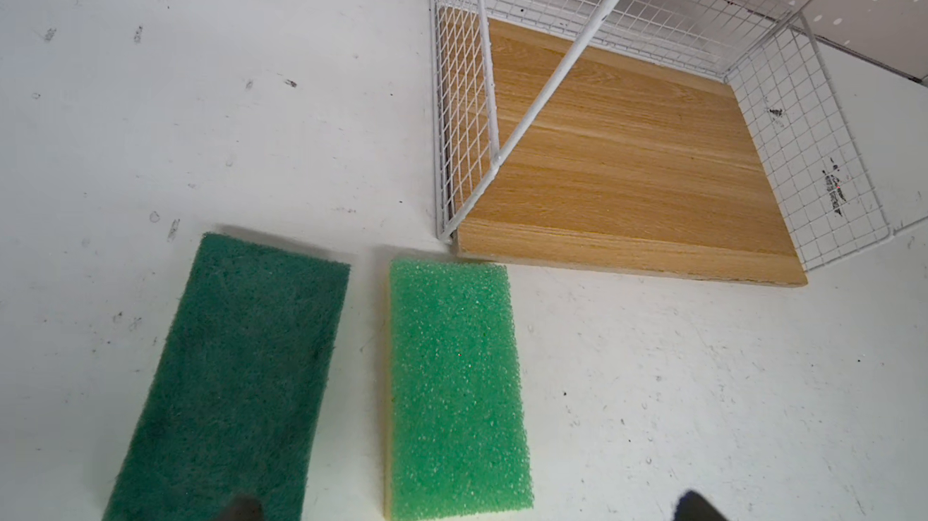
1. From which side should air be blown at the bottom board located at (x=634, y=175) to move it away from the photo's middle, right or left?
left
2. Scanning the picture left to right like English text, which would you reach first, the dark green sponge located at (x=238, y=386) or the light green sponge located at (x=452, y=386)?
the dark green sponge
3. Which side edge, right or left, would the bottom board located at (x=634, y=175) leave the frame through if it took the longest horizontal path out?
left
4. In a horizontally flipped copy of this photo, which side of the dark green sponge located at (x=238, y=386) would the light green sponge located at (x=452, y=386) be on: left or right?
left
